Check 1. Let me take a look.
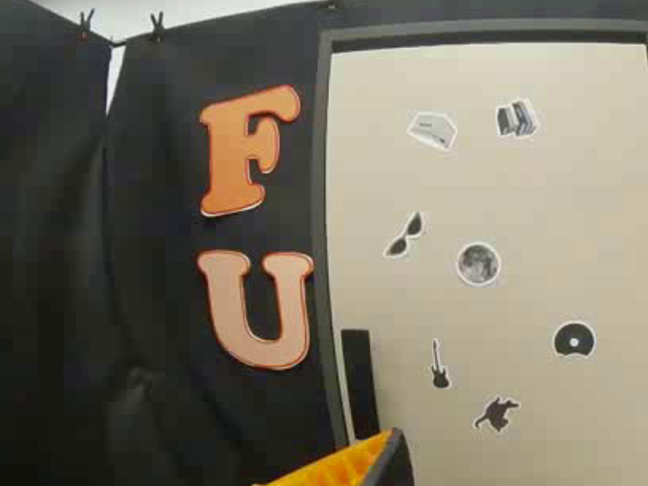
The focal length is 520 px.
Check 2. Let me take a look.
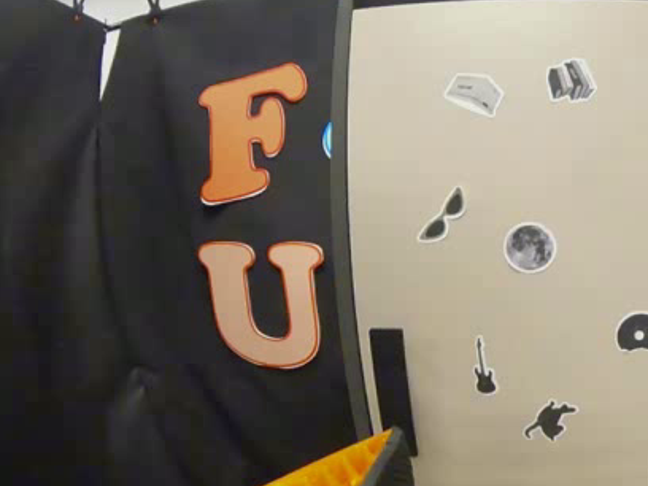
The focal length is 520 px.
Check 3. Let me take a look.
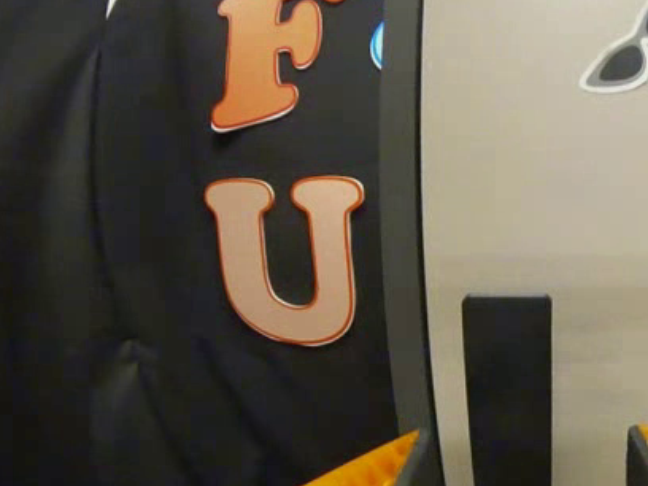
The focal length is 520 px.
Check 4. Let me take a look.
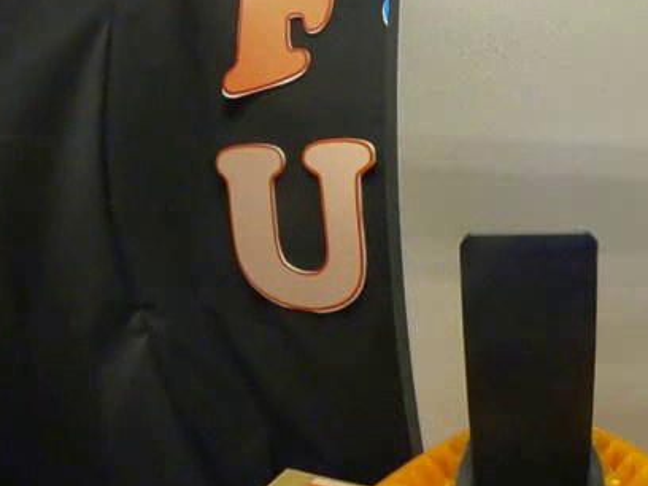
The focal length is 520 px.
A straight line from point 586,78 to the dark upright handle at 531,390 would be 10 cm long.
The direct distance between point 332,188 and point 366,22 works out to 30 cm.
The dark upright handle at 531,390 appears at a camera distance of 11 cm.
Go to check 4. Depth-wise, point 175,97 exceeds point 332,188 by 20 cm.
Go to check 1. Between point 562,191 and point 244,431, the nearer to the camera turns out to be point 562,191.
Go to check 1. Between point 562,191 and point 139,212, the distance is 122 cm.
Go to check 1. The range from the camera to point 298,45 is 126 cm.
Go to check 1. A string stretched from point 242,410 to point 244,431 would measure 7 cm.
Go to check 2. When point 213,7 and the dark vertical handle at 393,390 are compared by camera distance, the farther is point 213,7.
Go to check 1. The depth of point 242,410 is 129 cm.
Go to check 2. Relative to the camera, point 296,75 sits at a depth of 113 cm.
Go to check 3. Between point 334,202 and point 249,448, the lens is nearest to point 334,202.
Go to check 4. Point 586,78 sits 13 cm from the camera.
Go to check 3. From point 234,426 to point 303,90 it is 71 cm.
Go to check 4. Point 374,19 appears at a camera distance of 75 cm.
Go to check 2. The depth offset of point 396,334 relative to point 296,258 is -67 cm.
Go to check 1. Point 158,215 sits 140 cm from the camera.
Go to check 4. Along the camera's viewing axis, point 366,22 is 75 cm out.
